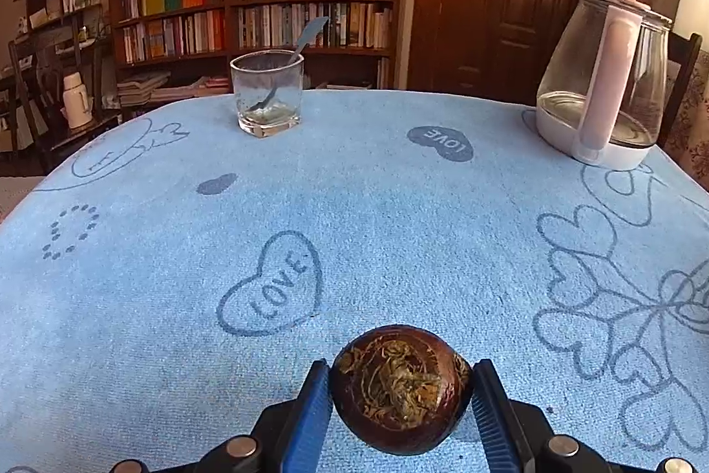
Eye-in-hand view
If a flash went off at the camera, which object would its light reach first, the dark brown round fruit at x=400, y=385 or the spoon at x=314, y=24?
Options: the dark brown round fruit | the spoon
the dark brown round fruit

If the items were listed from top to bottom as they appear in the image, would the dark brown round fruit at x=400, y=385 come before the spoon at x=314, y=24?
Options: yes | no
no

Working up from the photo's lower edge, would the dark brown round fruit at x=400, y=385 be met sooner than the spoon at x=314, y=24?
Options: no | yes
yes

